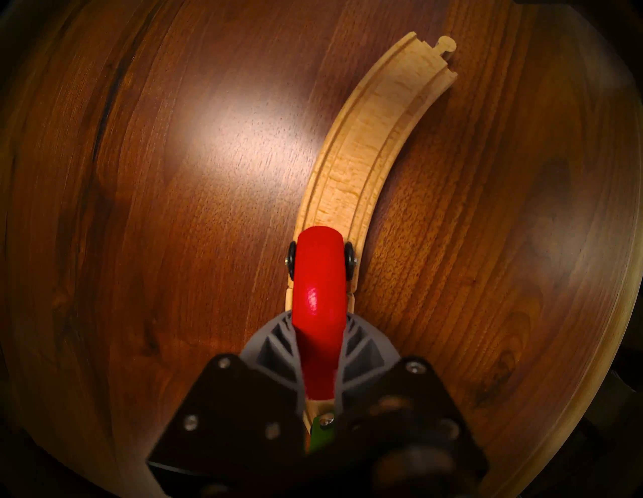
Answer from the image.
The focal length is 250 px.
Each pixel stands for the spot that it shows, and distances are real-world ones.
Straight-line distance, the point at (344, 158) to the point at (452, 383): 16.1 centimetres.
The photo places the point at (522, 445) at a depth of 15.5 centimetres.
In camera coordinates, the point at (452, 383) has a depth of 15.3 centimetres.
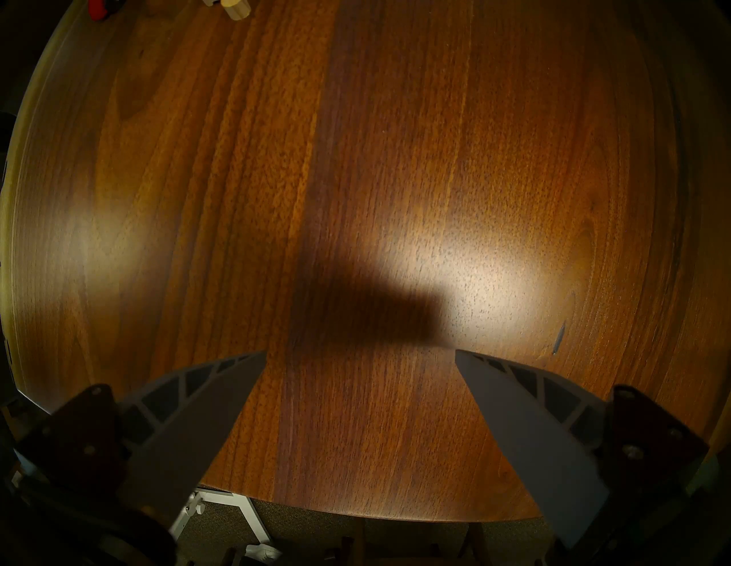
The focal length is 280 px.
Straight-line distance, the point at (165, 223) to the point at (281, 541): 156.1 centimetres.
The photo places the point at (469, 204) at a depth of 12.7 centimetres.
In camera coordinates, the point at (552, 59) has a depth of 11.4 centimetres.
